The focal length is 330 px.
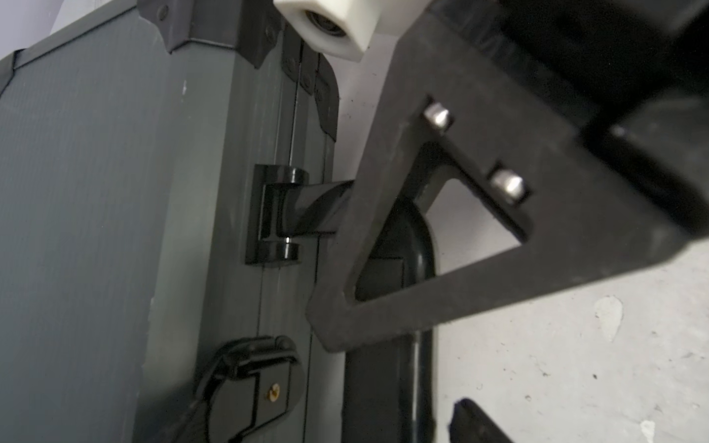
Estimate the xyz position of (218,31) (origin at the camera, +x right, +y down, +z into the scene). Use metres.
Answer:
(-0.046, -0.060, 0.111)

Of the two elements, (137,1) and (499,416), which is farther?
(499,416)

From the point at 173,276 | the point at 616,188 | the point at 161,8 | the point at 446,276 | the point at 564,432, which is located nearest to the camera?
the point at 616,188

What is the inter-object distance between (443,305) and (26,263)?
6.83 inches

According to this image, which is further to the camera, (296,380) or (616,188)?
(296,380)

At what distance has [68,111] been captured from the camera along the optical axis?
14.2 centimetres

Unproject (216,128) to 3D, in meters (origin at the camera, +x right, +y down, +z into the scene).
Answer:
(-0.046, -0.029, 0.107)

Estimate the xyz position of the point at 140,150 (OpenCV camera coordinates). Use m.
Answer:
(-0.075, -0.023, 0.113)

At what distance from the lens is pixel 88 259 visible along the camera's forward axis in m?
0.115

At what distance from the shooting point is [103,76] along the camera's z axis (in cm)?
13.2

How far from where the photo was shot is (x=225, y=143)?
0.108 metres

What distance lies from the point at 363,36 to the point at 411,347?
0.309 feet

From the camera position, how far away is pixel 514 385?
16.8 centimetres

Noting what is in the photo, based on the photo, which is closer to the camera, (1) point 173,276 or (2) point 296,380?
(1) point 173,276

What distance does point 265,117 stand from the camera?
4.93 inches

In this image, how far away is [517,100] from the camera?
0.207 ft

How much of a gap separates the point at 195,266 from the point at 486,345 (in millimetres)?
148

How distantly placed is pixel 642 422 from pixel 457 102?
17.0 centimetres

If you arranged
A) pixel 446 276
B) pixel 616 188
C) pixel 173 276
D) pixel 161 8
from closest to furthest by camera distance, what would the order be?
pixel 616 188 < pixel 446 276 < pixel 173 276 < pixel 161 8

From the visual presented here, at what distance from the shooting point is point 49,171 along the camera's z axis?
141mm

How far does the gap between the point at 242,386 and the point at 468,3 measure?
0.112 metres

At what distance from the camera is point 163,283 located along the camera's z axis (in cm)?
9.6

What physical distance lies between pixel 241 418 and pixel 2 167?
0.601 ft
